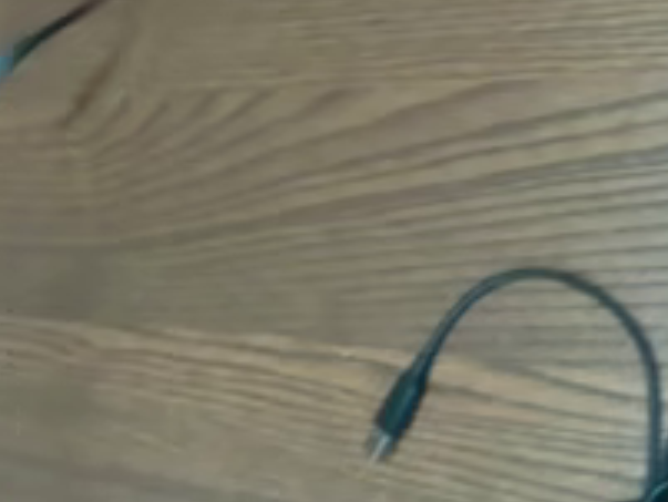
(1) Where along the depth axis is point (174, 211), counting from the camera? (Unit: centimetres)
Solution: 56.3
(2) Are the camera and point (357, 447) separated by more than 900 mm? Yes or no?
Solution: no
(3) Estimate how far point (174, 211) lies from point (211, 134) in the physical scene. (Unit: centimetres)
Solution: 4.3
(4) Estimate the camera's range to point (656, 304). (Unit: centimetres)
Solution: 40.6
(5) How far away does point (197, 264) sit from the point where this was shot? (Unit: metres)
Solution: 0.549
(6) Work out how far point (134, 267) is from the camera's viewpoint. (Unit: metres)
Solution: 0.575
